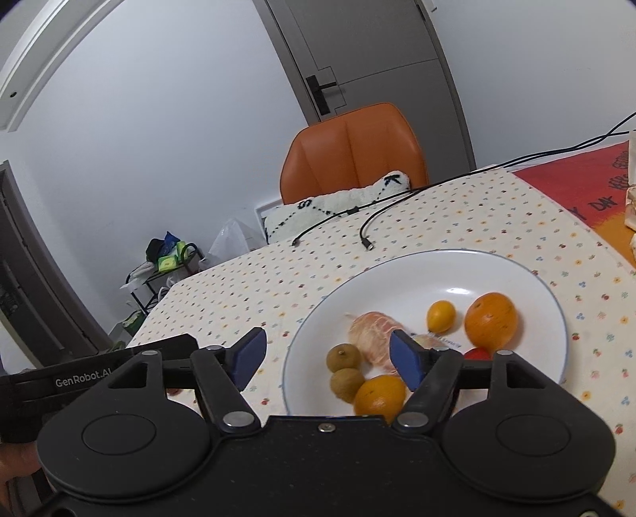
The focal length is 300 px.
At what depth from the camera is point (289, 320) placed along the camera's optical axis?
1.099 ft

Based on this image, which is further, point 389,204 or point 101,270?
point 101,270

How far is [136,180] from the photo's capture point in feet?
5.52

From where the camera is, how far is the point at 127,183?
1689 millimetres

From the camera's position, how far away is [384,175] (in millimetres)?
840

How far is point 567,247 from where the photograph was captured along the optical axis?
23.8 centimetres

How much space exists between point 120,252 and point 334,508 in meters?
2.53

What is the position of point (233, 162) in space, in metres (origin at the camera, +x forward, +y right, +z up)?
(1.656, -0.563, 0.606)

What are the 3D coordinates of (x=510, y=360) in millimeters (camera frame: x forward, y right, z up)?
(77, 57, -30)

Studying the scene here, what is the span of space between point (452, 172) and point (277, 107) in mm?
1111

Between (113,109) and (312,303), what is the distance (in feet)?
6.88

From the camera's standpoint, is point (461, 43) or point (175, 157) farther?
point (175, 157)

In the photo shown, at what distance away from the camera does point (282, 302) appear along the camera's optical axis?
0.38 m

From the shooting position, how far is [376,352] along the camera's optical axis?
8.76 inches

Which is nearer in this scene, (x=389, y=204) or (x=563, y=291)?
(x=563, y=291)

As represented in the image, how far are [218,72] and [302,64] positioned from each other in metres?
0.49

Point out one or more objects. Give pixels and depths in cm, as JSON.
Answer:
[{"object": "white plate", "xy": [529, 278], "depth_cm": 19.0}, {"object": "kumquat", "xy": [440, 315], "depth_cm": 22.1}, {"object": "peeled mandarin", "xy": [374, 332], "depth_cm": 23.4}]

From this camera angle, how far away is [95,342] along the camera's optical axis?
84.46 inches
